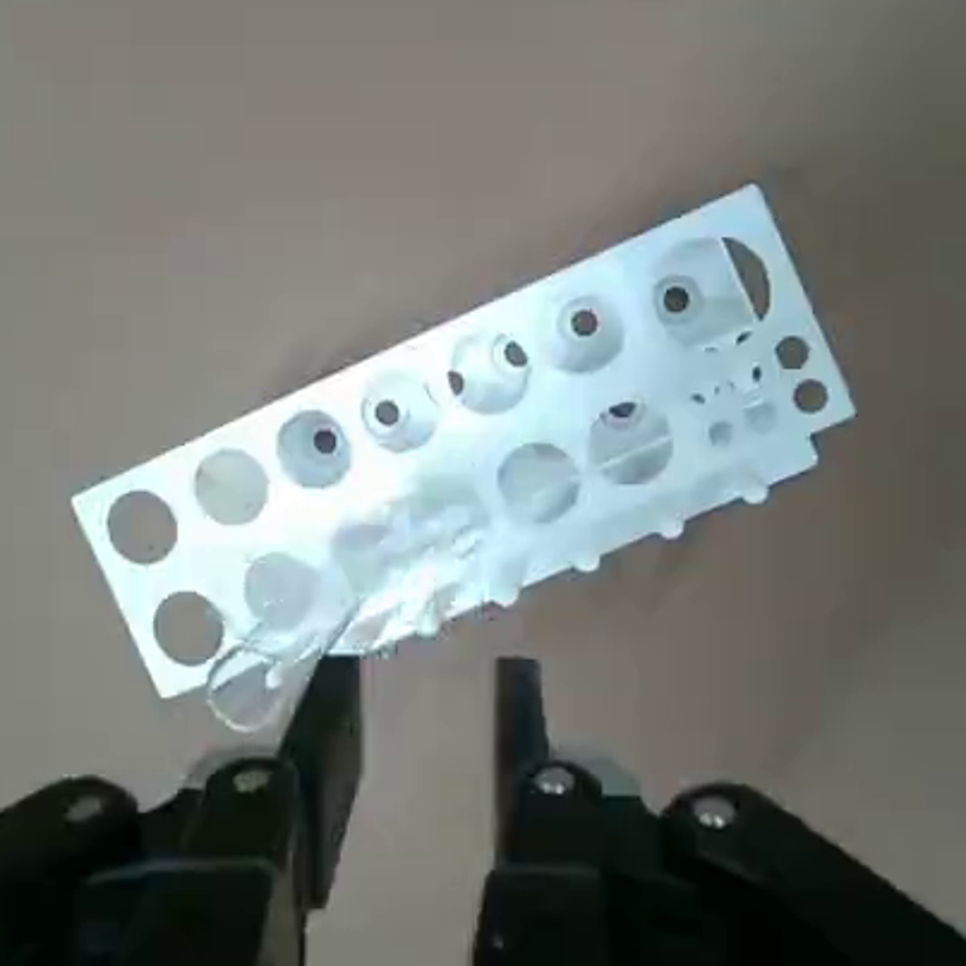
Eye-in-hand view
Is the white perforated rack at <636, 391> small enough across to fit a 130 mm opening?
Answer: yes
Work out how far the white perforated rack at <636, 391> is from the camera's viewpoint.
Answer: 25.6 cm
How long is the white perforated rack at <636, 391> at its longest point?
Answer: 22.0 cm
